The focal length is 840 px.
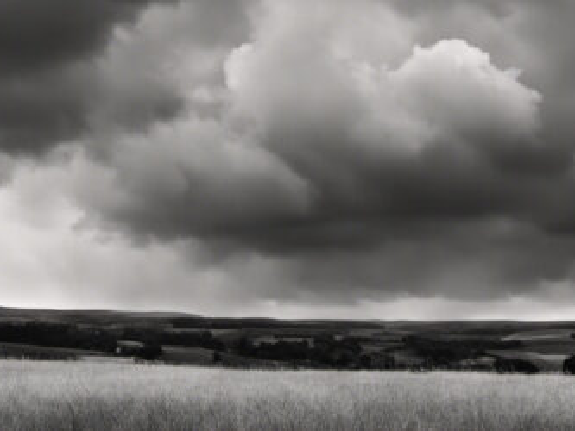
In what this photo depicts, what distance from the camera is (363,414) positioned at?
30.3ft

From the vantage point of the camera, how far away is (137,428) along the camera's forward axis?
8.33m

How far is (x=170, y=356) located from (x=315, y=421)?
37327 millimetres

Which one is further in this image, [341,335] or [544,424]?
[341,335]

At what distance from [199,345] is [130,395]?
150 ft

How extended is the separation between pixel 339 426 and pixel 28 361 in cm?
2041

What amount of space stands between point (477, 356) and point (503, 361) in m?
7.65

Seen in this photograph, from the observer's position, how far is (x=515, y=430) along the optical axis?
8953mm

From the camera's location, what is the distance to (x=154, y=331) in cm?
6499

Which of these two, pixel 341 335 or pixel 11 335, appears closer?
pixel 11 335

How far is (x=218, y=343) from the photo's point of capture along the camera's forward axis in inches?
2293

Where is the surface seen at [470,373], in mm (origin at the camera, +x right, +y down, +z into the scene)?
(5357, 4656, 25379)

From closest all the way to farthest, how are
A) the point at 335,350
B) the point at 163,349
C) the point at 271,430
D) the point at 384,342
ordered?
1. the point at 271,430
2. the point at 163,349
3. the point at 335,350
4. the point at 384,342

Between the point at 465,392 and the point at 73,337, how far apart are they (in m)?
43.3

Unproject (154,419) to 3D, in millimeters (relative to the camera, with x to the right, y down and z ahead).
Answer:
(-1394, 2149, 8727)

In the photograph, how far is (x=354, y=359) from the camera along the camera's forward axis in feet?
161

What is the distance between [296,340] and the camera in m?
62.8

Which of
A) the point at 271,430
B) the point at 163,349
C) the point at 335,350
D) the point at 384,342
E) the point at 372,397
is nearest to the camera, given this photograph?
the point at 271,430

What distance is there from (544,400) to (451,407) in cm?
208

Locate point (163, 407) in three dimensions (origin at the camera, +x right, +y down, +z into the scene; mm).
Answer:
(-1429, 2215, 9571)

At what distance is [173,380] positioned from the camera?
1717cm

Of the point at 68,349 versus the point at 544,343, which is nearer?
the point at 68,349

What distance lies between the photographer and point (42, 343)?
52.1 meters
